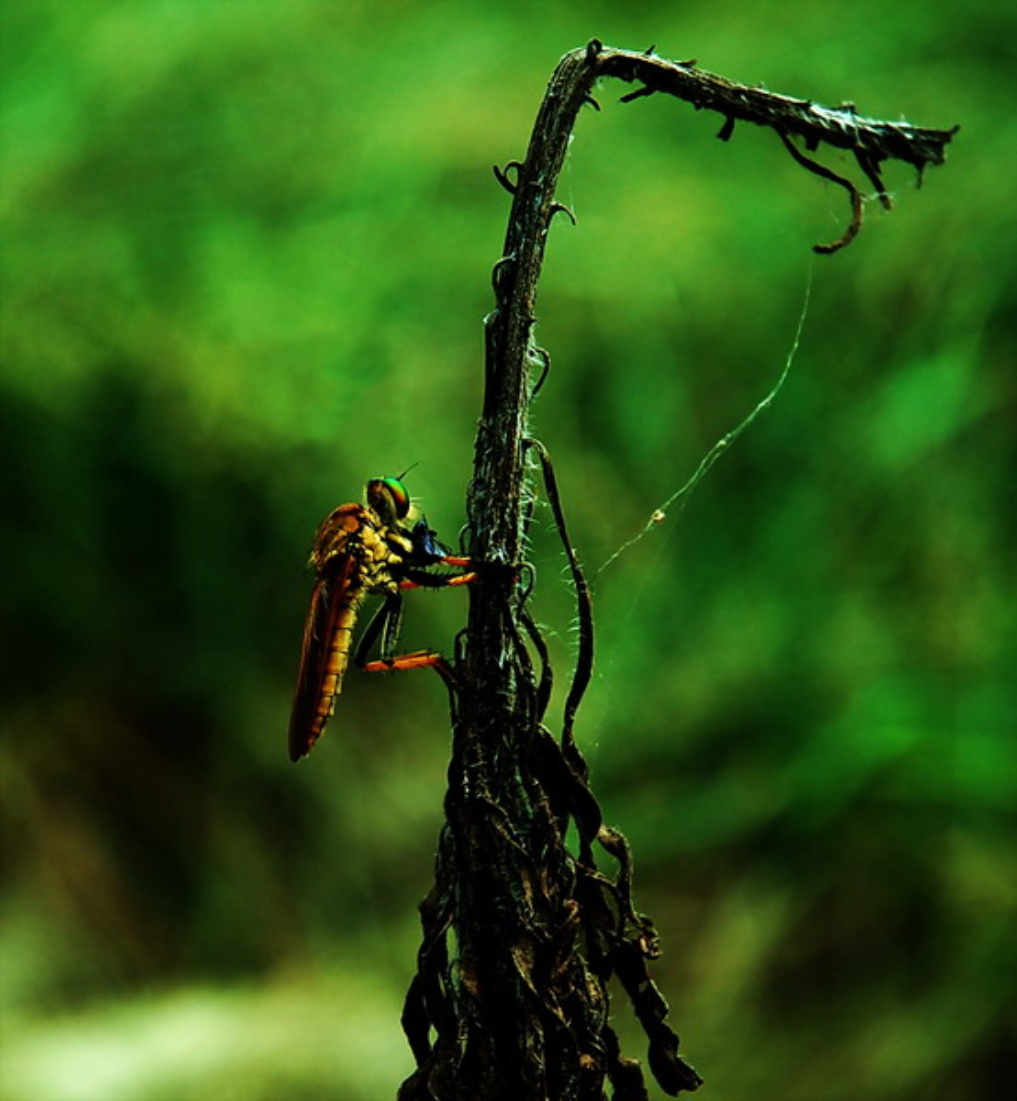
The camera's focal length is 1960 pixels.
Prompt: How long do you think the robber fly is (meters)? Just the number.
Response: 0.024

